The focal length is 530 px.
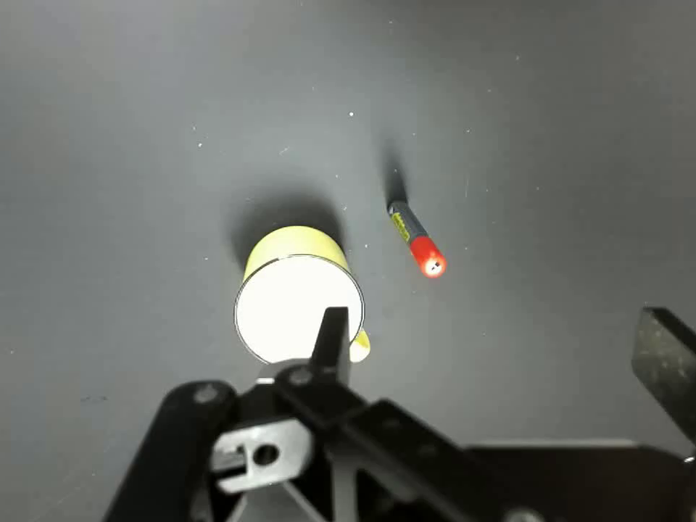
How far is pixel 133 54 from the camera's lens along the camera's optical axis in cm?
39.9

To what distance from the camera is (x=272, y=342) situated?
0.403 m

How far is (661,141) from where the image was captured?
0.469 meters

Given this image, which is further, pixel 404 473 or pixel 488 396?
pixel 488 396

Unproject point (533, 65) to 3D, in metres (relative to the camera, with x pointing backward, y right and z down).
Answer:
(-0.430, 0.154, -0.162)

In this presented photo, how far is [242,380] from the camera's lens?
1.686 feet

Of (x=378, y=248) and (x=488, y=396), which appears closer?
(x=378, y=248)

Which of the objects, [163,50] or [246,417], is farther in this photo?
[163,50]

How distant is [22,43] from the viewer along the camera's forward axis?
389 millimetres

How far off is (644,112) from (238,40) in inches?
13.83

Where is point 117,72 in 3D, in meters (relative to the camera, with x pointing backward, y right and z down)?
(-0.402, -0.165, -0.136)

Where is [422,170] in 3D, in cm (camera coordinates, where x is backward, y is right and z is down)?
(-45.4, 6.4, -7.8)

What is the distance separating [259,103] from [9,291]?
0.254m

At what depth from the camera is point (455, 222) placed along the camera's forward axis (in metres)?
0.476

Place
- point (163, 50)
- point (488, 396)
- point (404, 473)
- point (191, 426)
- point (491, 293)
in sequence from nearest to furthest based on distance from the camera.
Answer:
point (404, 473) < point (191, 426) < point (163, 50) < point (491, 293) < point (488, 396)

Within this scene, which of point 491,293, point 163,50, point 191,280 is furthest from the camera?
point 491,293

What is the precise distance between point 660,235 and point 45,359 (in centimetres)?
58.1

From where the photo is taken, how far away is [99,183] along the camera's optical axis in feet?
1.413

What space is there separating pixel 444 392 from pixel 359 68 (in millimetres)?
329

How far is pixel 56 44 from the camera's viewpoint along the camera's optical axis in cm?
39.2

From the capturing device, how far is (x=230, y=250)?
18.22 inches

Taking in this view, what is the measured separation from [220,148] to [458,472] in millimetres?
389

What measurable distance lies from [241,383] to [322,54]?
30.5 centimetres
